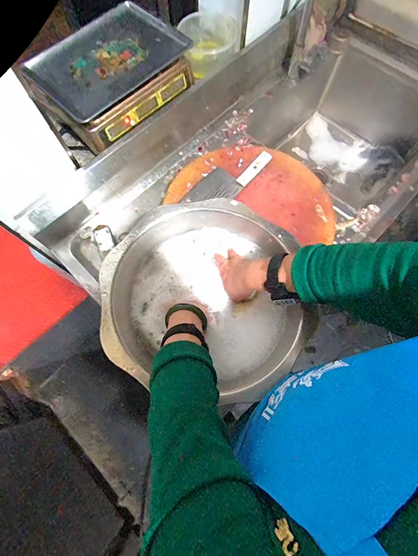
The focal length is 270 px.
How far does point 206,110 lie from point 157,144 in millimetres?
176

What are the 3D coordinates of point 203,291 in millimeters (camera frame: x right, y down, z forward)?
(-11, 28, 566)

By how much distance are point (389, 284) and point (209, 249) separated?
14.05 inches

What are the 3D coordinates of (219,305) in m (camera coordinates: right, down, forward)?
(0.021, 0.056, 0.552)

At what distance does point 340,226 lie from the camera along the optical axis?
2.298 ft

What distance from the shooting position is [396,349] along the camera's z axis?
0.245 metres

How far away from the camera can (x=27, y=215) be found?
57.8 centimetres

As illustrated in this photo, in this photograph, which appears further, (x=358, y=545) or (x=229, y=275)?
(x=229, y=275)

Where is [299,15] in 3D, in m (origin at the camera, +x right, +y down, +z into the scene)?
(0.253, -0.741, 0.766)

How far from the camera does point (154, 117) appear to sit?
68.9 centimetres

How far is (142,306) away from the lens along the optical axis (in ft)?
1.812

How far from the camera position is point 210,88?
2.446 ft

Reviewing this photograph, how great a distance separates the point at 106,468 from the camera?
1.202m

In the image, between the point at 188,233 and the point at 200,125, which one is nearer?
the point at 188,233

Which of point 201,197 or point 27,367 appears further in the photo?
point 27,367

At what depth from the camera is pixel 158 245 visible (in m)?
0.583

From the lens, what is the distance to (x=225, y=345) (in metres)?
0.507

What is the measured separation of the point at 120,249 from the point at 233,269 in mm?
224

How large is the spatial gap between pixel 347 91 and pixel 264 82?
391mm

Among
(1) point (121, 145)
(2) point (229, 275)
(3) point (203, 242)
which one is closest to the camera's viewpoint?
(2) point (229, 275)

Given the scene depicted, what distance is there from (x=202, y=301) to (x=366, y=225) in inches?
18.40

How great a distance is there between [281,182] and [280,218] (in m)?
0.106

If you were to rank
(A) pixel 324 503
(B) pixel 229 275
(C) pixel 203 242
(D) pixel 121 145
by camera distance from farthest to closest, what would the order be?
(D) pixel 121 145 > (C) pixel 203 242 > (B) pixel 229 275 > (A) pixel 324 503
